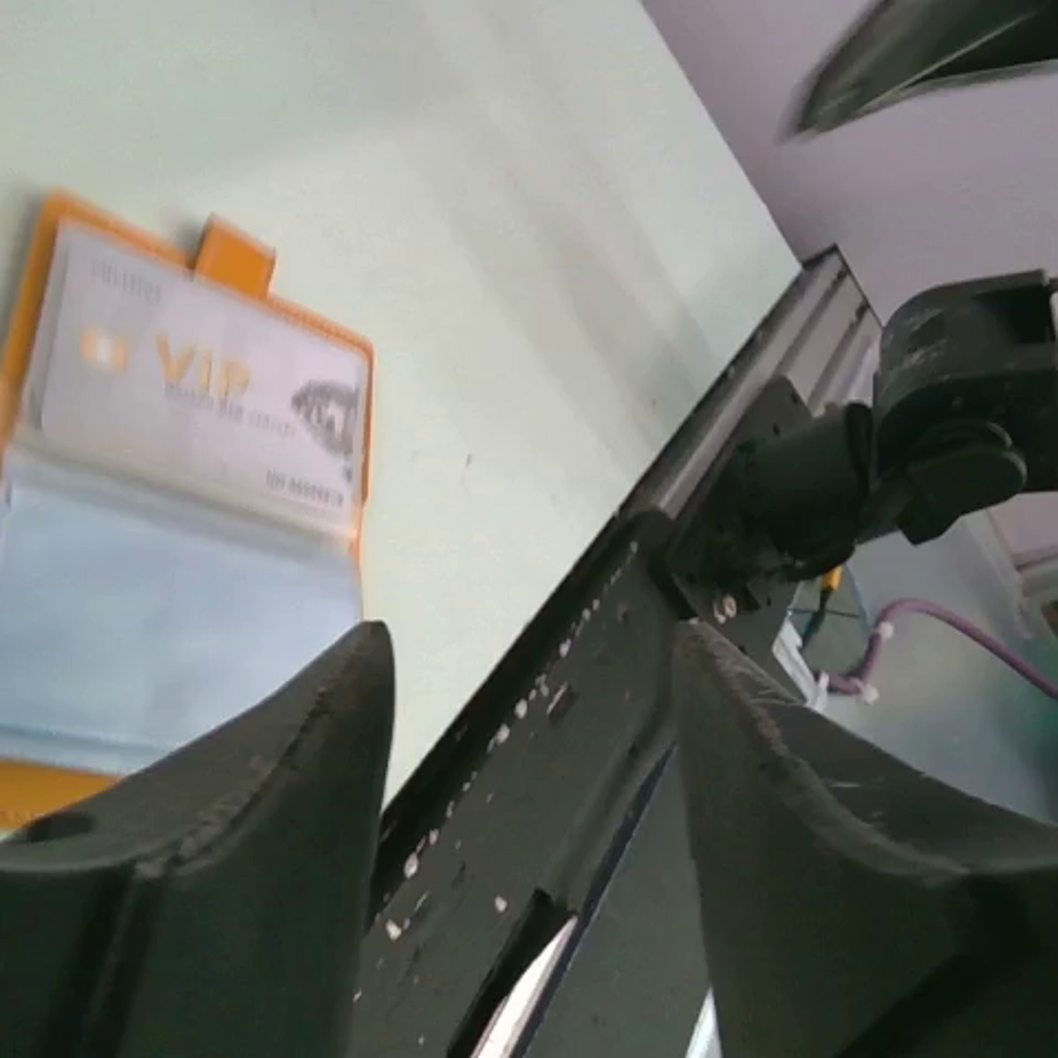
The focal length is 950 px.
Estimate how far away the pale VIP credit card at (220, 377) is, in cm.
25.4
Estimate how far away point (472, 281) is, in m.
0.368
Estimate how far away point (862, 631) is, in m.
0.497
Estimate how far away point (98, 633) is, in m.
0.212
